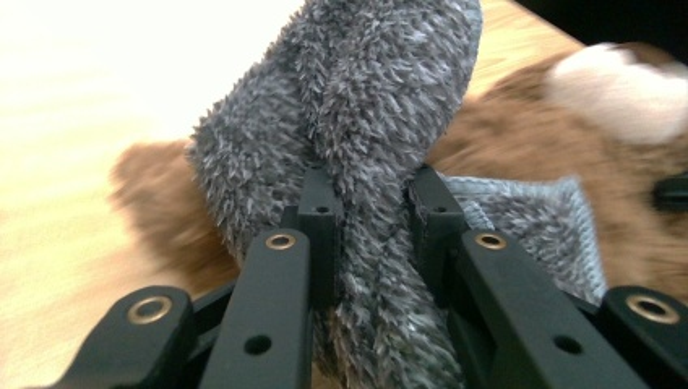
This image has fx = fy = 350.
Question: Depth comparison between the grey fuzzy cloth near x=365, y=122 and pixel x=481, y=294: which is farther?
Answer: The grey fuzzy cloth near x=365, y=122

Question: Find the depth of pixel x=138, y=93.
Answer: About 0.25 m

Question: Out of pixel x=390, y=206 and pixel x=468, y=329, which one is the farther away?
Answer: Pixel x=390, y=206

